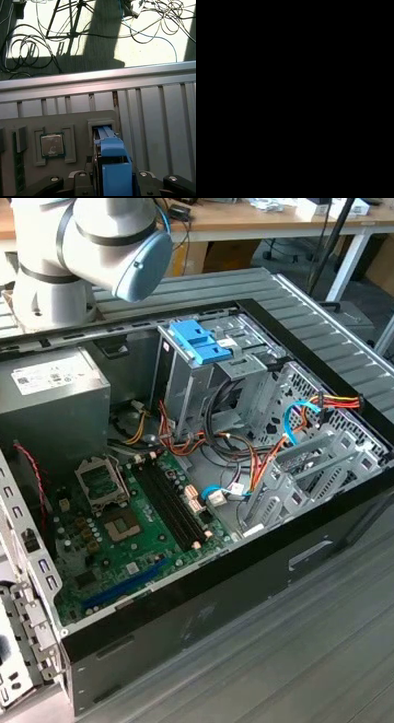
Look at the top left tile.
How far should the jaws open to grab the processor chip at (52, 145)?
3.4 centimeters

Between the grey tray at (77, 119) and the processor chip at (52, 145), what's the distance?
5.5 centimeters

